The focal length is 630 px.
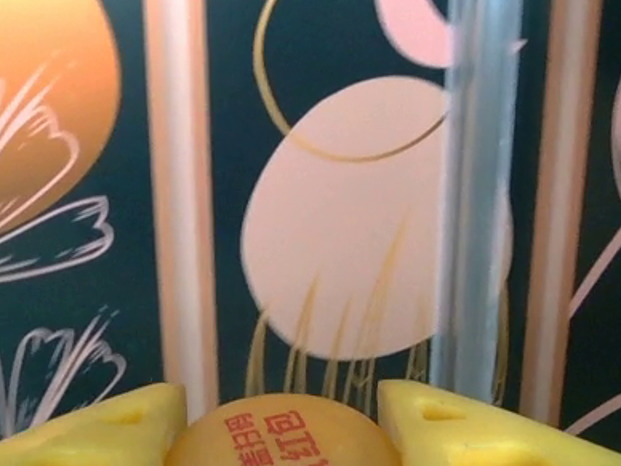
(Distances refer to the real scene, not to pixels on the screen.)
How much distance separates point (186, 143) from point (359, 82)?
14.9cm

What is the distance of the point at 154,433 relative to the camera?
0.075 m

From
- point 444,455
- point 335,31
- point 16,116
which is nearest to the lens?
point 444,455

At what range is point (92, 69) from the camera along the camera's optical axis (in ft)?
1.390

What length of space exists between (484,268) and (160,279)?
280mm

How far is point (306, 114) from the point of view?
19.60 inches

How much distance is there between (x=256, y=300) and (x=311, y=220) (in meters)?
0.080

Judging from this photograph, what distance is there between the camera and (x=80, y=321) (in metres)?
0.474

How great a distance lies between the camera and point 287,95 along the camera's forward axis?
1.597 ft

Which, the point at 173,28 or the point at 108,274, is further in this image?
the point at 108,274

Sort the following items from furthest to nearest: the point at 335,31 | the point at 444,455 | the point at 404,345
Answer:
the point at 404,345, the point at 335,31, the point at 444,455

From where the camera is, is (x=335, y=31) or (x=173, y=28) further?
(x=335, y=31)

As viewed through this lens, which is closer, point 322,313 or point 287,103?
point 287,103

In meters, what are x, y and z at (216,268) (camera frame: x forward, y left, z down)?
(0.506, 0.075, 0.028)

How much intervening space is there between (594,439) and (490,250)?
16.3cm

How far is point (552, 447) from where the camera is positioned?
73mm

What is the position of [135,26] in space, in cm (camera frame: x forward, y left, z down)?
(42.7, 12.3, -14.5)

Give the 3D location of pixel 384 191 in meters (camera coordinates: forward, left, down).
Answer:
(0.547, -0.063, -0.036)

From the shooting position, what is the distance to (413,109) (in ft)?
1.755

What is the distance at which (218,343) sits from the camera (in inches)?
20.69

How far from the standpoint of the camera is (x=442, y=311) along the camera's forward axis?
0.603 metres

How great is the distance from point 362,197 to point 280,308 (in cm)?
11.6

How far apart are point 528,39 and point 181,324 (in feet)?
1.166
